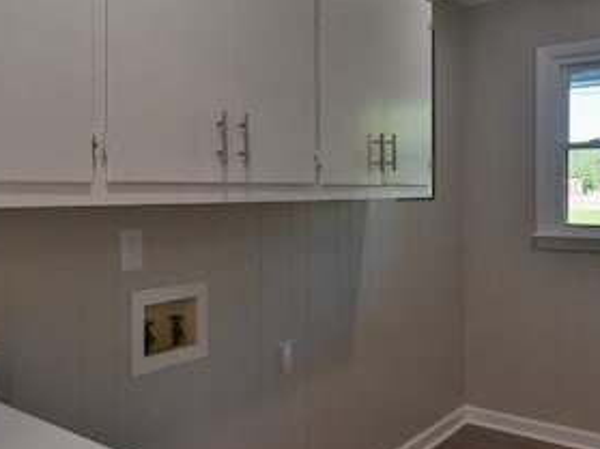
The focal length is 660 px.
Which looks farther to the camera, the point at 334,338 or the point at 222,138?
the point at 334,338

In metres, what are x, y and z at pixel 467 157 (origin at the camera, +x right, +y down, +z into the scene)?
(0.97, -0.39, 3.88)

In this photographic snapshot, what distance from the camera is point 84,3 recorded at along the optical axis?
137cm

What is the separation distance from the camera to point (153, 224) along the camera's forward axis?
6.46ft

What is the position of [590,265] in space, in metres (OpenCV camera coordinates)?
(1.51, 0.21, 3.51)

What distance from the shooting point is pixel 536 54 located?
11.8ft

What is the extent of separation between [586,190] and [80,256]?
2750 millimetres

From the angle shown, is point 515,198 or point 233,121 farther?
point 515,198

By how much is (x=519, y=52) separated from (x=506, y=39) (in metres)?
0.11

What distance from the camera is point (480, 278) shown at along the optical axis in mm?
3869

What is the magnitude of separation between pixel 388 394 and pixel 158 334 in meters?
1.54

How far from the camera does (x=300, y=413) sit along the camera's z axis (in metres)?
2.59

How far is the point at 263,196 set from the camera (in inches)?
74.3

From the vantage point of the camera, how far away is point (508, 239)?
3.76 meters

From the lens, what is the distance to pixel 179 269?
2.05m

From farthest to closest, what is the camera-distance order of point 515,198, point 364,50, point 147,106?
1. point 515,198
2. point 364,50
3. point 147,106

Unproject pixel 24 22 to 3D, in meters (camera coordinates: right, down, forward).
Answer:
(-0.54, -0.39, 1.26)

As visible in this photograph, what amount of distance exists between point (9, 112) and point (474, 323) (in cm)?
319

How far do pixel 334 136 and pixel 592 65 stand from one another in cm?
198

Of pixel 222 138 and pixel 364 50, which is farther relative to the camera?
pixel 364 50

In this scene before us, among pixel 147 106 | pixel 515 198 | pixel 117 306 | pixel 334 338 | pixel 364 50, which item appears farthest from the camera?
pixel 515 198

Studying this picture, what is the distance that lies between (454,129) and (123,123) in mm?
2686

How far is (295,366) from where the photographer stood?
256cm
